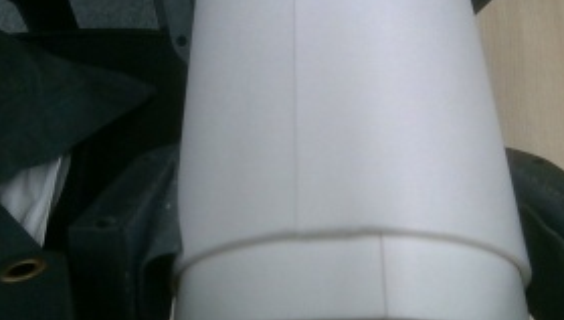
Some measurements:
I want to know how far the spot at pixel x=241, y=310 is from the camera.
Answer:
62 mm
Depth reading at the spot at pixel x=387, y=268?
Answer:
60 mm
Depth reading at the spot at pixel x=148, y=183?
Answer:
78 mm
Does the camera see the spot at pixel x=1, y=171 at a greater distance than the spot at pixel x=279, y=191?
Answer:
yes
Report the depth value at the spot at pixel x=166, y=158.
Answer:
86 mm
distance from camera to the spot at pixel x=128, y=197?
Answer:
75 mm
